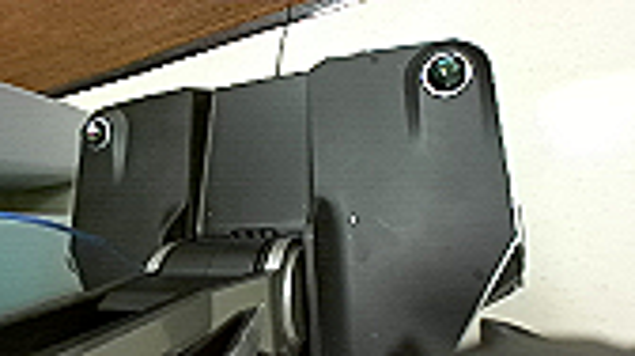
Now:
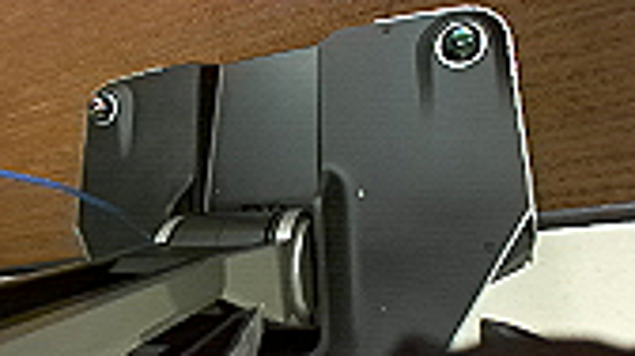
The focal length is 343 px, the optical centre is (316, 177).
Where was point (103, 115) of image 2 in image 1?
[96, 140]
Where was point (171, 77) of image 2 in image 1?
[165, 103]
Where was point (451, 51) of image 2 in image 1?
[437, 80]
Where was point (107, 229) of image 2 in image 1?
[99, 255]
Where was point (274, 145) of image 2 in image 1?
[265, 171]
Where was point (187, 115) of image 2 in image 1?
[179, 142]
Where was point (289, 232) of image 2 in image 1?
[277, 263]
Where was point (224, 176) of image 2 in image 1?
[217, 201]
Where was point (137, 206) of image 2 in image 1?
[130, 232]
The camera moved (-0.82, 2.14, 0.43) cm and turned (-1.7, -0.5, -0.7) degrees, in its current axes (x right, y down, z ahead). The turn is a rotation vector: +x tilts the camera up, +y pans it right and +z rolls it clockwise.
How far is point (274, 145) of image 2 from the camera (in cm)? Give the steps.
Same point in image 1: (265, 171)
Lens distortion: small
With the camera's turn undone = (265, 171) rotated by (1.7, 0.5, 0.7) degrees = (268, 160)
Parallax in y = 160 - 145 = 15 px
Pixels from centre = 160 - 177 = -17 px
Depth = (focal length * move down - pixels from centre * move ahead) / parallax = (343 * 2.14 - (-17) * 0.43) / 15 = (734.02 - (-7.31)) / 15 = 741.33 / 15 = 49.4 cm
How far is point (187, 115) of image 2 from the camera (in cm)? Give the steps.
Same point in image 1: (179, 142)
Lens distortion: small
With the camera's turn undone = (179, 142) rotated by (1.7, 0.5, 0.7) degrees = (182, 130)
Parallax in y = 130 - 115 = 15 px
Pixels from centre = 130 - 177 = -47 px
Depth = (focal length * move down - pixels from centre * move ahead) / parallax = (343 * 2.14 - (-47) * 0.43) / 15 = (734.02 - (-20.21)) / 15 = 754.23 / 15 = 50.3 cm
